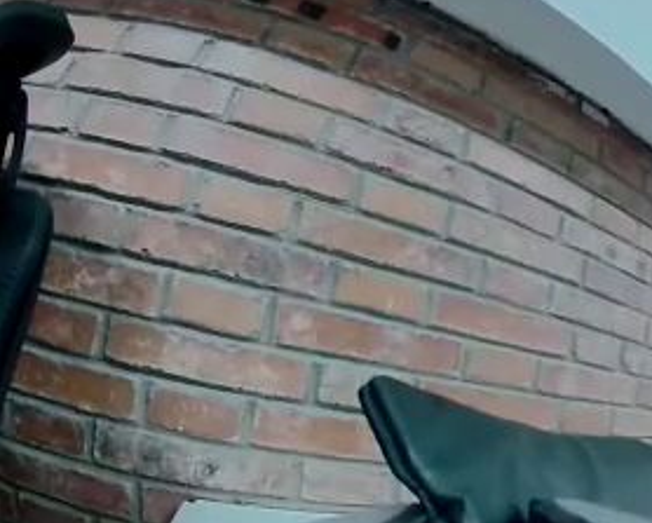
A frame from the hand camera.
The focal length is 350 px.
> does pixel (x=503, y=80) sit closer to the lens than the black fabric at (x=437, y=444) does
no
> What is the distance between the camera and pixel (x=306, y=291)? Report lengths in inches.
approximately 16.6 in
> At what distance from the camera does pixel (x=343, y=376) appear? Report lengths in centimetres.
approximately 40.6 cm
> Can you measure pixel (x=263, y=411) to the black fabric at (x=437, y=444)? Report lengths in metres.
approximately 0.341 m
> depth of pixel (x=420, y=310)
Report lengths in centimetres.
approximately 42.4 cm
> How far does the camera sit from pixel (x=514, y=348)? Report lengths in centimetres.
approximately 42.1 cm
